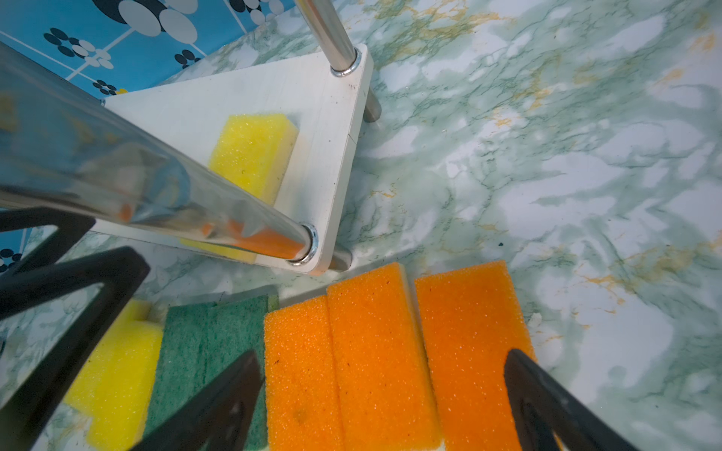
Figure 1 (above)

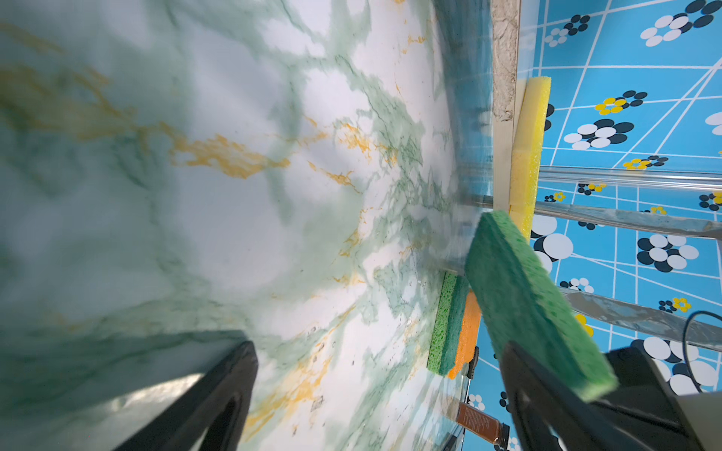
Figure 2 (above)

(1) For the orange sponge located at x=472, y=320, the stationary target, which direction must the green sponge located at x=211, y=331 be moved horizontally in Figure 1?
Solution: right
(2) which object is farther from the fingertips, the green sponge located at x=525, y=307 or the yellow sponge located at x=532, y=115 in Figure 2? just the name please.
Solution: the yellow sponge
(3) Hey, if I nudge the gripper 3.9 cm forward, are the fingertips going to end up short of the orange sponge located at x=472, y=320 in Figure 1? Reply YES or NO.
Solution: YES
